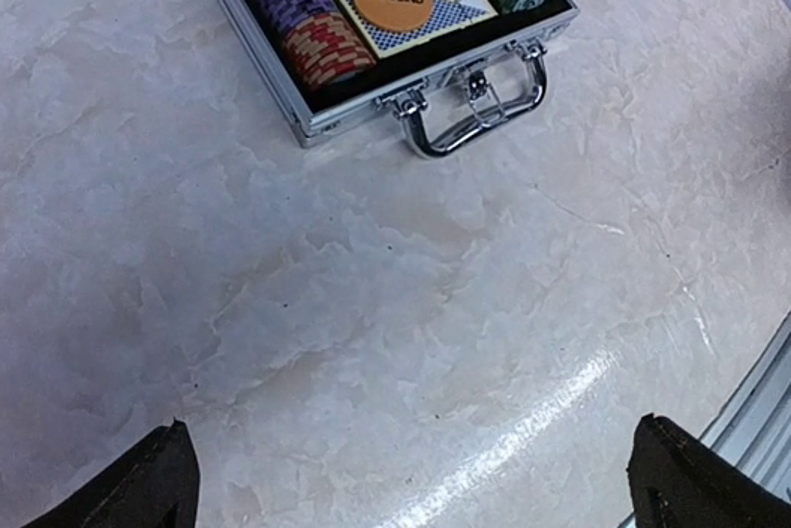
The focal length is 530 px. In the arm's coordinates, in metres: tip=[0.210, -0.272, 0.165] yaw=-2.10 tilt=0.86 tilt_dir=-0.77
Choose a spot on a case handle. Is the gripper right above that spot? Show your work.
Case handle: pixel (487, 116)
Spot straight below the gripper: (322, 419)
Gap right in the image ≈ 0.091 m
Gap up in the image ≈ 0.167 m
Image right, in the arm's axes = (cos(yaw), sin(yaw)) = (cos(-2.10), sin(-2.10)) = (-0.505, -0.863)
Image up, in the arm's axes = (-sin(yaw), cos(yaw)) = (0.863, -0.505)
Move = gap right × image right + gap up × image up = 0.091 × (-0.505, -0.863) + 0.167 × (0.863, -0.505) = (0.098, -0.163) m
Target = tip + move = (0.210, -0.272) + (0.098, -0.163) = (0.308, -0.435) m
Distance to move = √(0.098² + (-0.163)²) = 0.190 m
Lined up (within 0.02 m)? 0.190 ≥ 0.02, so no
